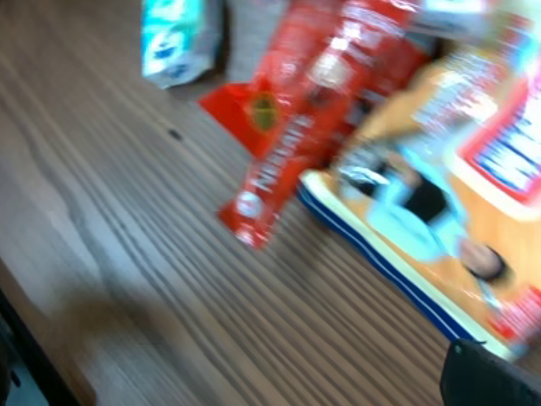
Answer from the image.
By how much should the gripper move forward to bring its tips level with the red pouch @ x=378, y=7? 7in
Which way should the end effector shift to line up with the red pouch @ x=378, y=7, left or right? right
